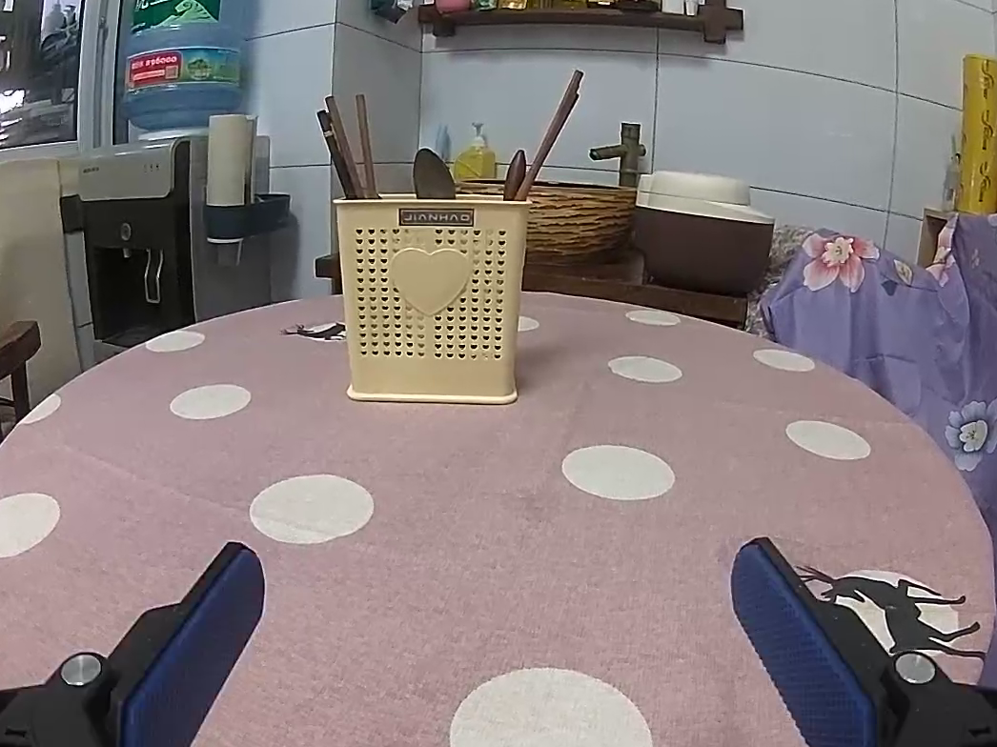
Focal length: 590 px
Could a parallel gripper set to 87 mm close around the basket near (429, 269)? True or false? false
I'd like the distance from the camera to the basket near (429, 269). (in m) 0.411 m from the camera.
